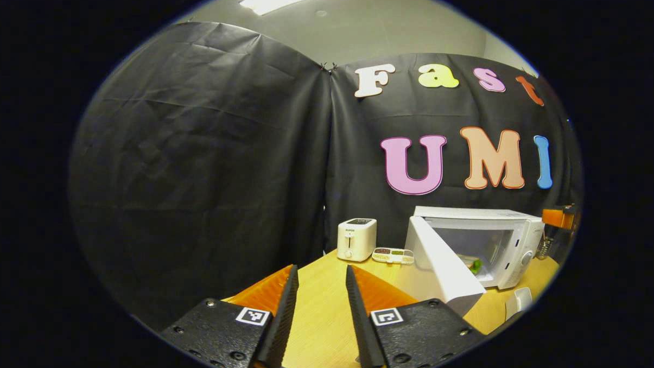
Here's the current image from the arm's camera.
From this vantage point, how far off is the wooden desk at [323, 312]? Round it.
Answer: Depth: 0.28m.
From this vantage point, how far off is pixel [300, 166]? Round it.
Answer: Depth: 0.79m.
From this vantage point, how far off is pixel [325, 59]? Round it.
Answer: Depth: 1.02m.
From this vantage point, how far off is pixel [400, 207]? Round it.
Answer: Depth: 0.74m.
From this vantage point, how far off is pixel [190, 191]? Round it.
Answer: Depth: 0.41m.
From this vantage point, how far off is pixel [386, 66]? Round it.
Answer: Depth: 0.81m.
